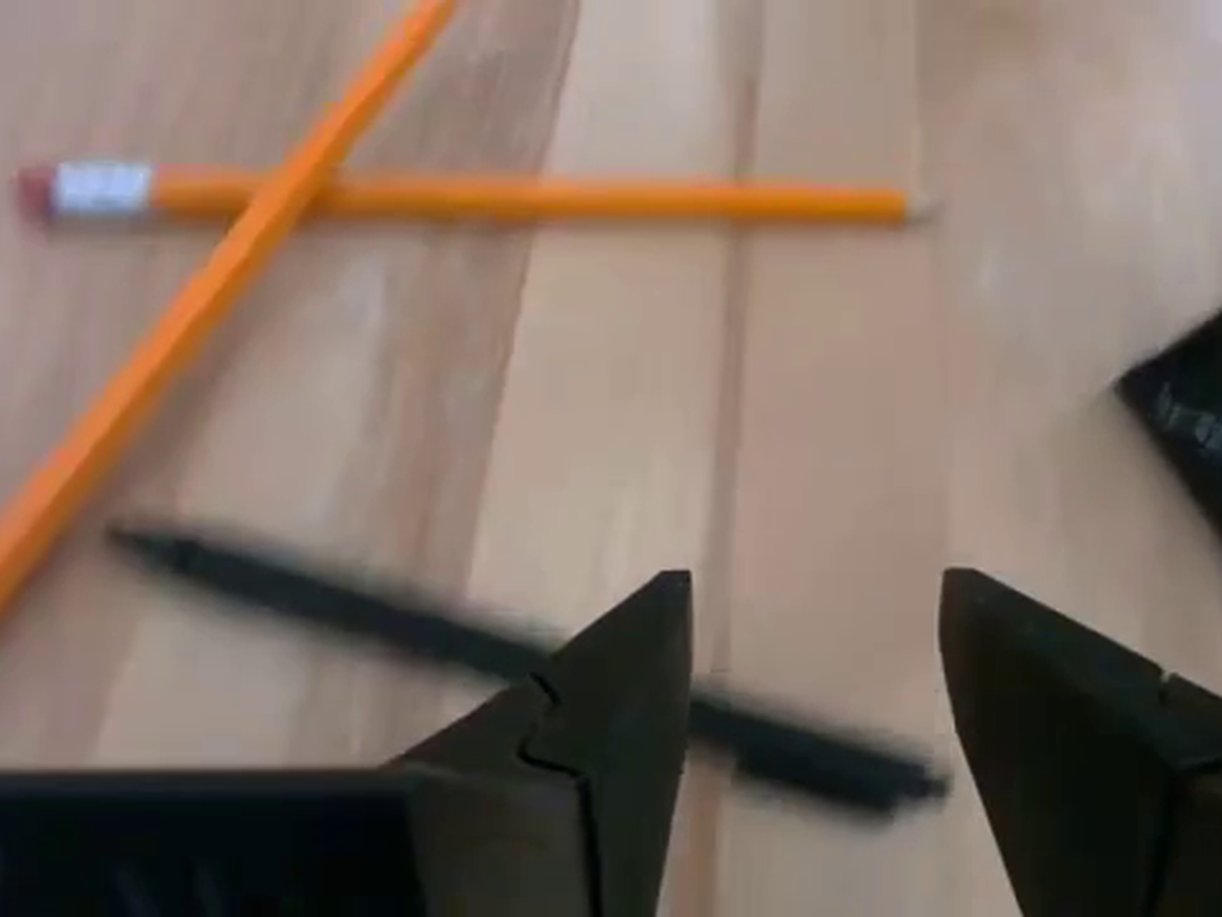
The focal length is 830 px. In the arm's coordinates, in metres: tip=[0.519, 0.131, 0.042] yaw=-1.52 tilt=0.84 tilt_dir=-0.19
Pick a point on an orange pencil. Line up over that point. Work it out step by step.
Orange pencil: pixel (21, 536)
Going straight down, the gripper lands at: (728, 671)
Gap right in the picture ≈ -0.110 m
Gap up in the picture ≈ 0.011 m
Picture right, in the arm's axes = (cos(yaw), sin(yaw)) = (cos(-1.52), sin(-1.52)) = (0.051, -0.999)
Picture up, in the arm's axes = (-sin(yaw), cos(yaw)) = (0.999, 0.051)
Move = gap right * picture right + gap up * picture up = -0.110 * (0.051, -0.999) + 0.011 * (0.999, 0.051) = (0.005, 0.110) m
Target = tip + move = (0.519, 0.131) + (0.005, 0.110) = (0.524, 0.241) m
Distance to move = sqrt(0.005^2 + 0.110^2) = 0.110 m
Lined up before moving (within 0.02 m)? 0.110 >= 0.02, so no
